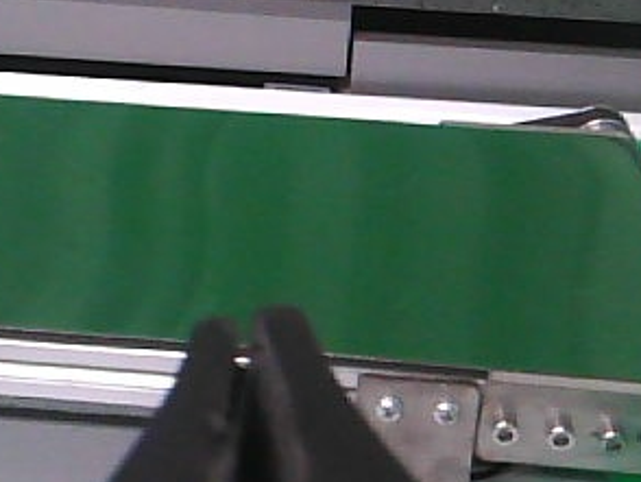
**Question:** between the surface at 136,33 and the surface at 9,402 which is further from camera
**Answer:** The surface at 136,33.

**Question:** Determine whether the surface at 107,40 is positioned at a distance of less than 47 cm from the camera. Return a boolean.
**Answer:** False

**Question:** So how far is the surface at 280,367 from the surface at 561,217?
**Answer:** 29.6 cm.

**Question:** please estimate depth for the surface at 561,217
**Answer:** 38.3 cm.

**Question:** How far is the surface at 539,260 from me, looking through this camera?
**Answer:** 35.9 cm.

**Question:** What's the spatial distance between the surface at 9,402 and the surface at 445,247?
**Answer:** 14.6 cm.

